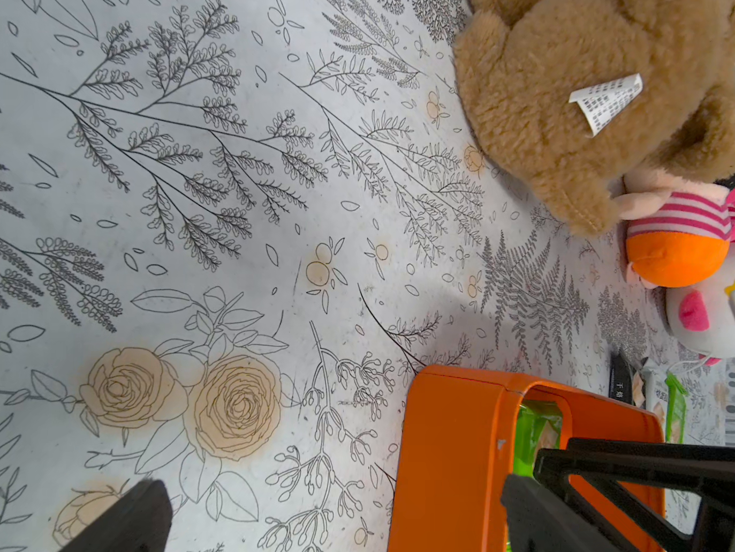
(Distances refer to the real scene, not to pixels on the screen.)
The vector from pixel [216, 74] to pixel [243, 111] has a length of 0.7 in.
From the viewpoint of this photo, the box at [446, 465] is 6.7 in away.
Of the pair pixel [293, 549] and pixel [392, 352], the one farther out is pixel [392, 352].
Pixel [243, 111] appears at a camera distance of 6.1 in.
